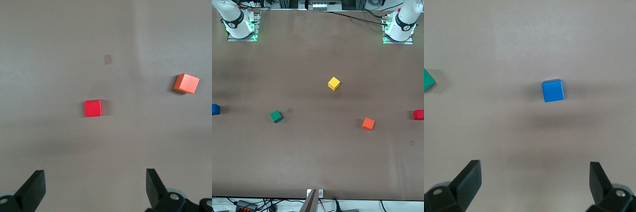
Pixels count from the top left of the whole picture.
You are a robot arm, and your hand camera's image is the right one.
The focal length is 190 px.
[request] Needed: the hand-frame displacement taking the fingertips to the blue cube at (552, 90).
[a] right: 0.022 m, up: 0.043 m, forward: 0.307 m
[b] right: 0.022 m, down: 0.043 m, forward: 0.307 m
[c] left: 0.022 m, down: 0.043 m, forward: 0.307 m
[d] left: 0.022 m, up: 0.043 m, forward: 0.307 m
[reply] a
